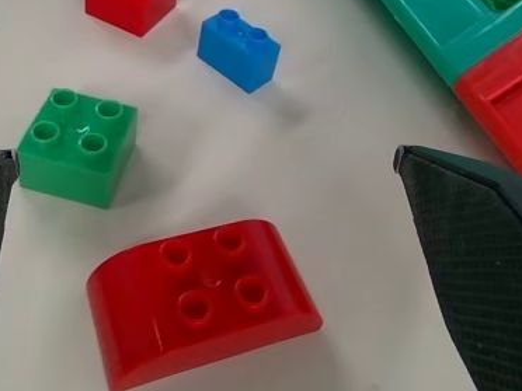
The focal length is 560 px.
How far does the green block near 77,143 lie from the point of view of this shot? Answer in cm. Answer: It's roughly 17 cm from the lens.
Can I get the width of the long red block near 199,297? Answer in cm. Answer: roughly 3 cm
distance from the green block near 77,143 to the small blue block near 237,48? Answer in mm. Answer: It comes to 82 mm.
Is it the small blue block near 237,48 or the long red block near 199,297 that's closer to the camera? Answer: The long red block is nearer.
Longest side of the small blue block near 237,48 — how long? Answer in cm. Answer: It comes to about 4 cm.
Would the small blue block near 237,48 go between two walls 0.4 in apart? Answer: no
